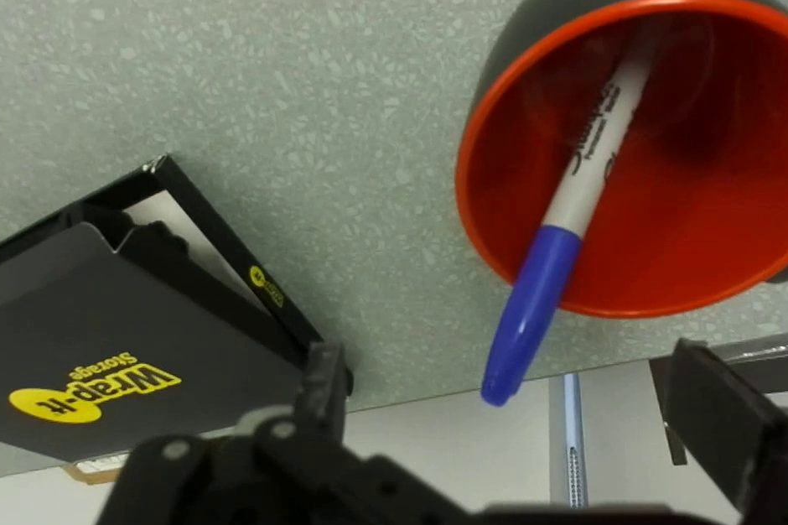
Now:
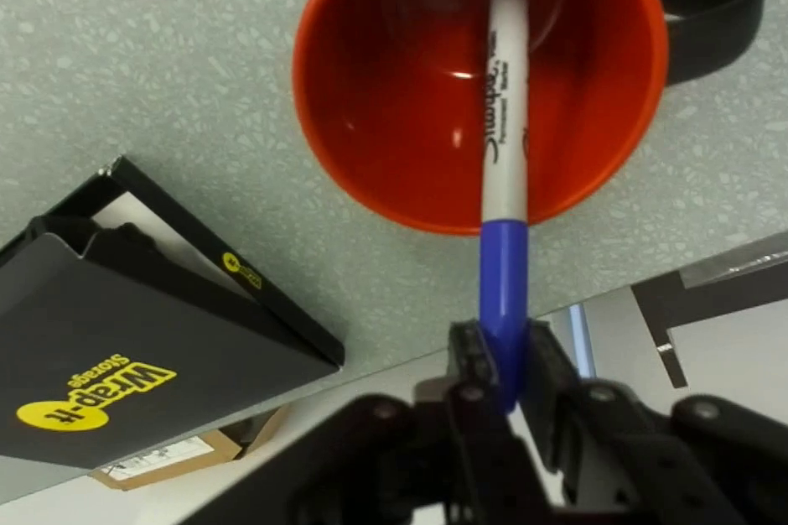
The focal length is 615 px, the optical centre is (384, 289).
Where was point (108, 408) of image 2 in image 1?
[103, 405]
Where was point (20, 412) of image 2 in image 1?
[13, 396]
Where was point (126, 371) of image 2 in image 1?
[131, 371]
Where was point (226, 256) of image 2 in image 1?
[253, 269]
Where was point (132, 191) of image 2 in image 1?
[170, 191]
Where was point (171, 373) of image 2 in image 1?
[176, 379]
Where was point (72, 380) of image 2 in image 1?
[74, 372]
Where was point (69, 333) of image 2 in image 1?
[83, 324]
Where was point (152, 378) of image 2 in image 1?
[155, 381]
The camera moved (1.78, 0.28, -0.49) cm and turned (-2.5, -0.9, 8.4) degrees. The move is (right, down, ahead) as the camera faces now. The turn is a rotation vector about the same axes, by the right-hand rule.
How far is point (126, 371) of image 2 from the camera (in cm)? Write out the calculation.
Same point in image 1: (131, 371)
Lens distortion: small
Without the rotation = (131, 371) rotated by (2.5, 0.9, -8.4) degrees = (156, 378)
Shift in x = 156 - 126 = 30 px
Pixels from centre = 156 - 384 = -228 px
Depth = (focal length × move right - pixels from centre × move ahead) / shift = (615 × 1.78 - (-228) × (-0.49)) / 30 = (1094.7 - 111.72) / 30 = 982.98 / 30 = 32.8 cm
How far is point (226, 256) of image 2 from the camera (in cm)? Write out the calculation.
Same point in image 1: (253, 269)
Lens distortion: small
Without the rotation = (253, 269) rotated by (2.5, 0.9, -8.4) degrees = (259, 261)
Shift in x = 259 - 226 = 33 px
Pixels from centre = 259 - 384 = -125 px
Depth = (focal length × move right - pixels from centre × move ahead) / shift = (615 × 1.78 - (-125) × (-0.49)) / 33 = (1094.7 - 61.25) / 33 = 1033.45 / 33 = 31.3 cm
